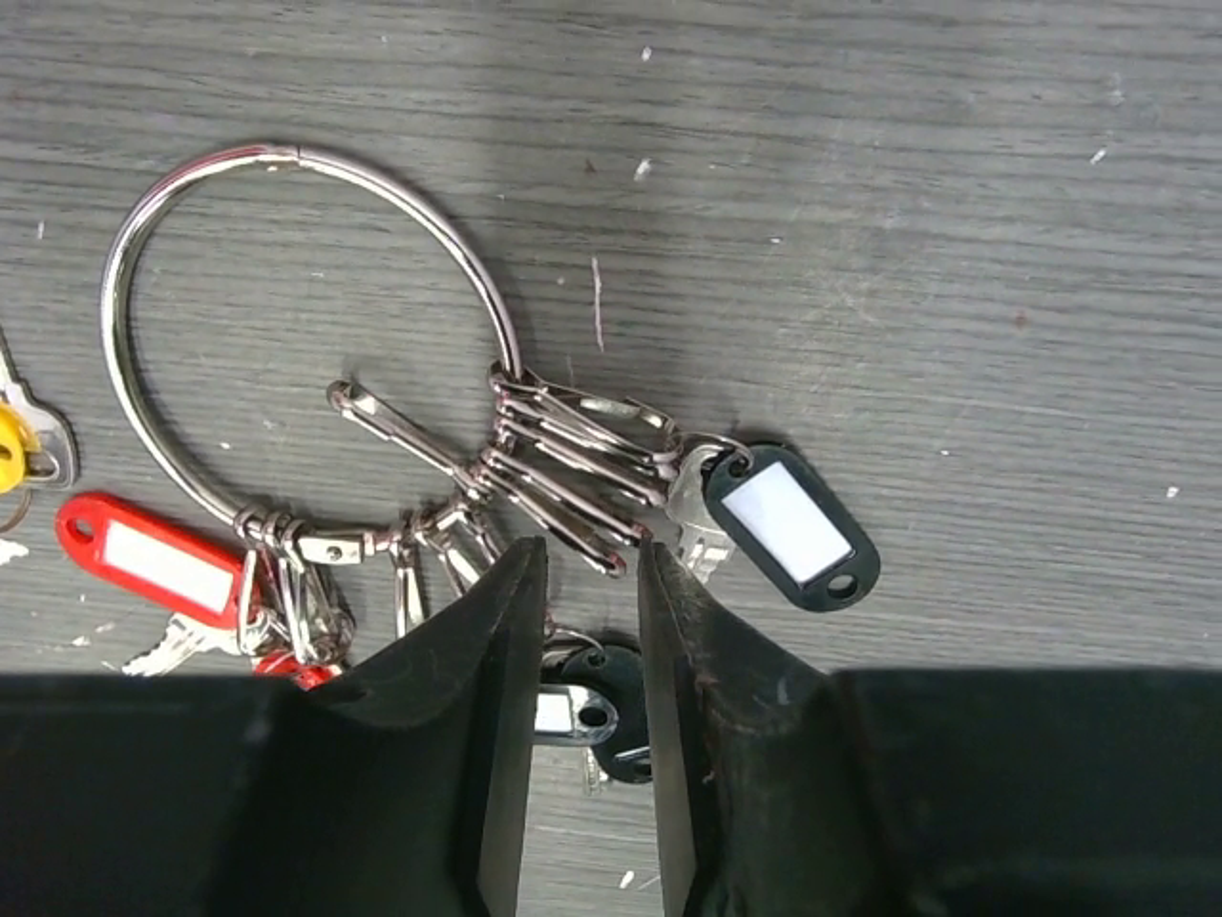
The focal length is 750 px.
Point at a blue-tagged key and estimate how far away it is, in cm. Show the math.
Location: (774, 505)
Edges: (755, 561), (833, 493)
Size in the image = √((833 − 755)² + (561 − 493)²) = 103 px
True size ≈ 2.2 cm
Distance from the camera = focal length × true size / size in the image = 750 × 2.2 / 103 = 16.0 cm
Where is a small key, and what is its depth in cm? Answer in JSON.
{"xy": [707, 545], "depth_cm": 16.2}
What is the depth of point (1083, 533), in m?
0.16
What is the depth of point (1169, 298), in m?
0.13
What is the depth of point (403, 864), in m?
0.06
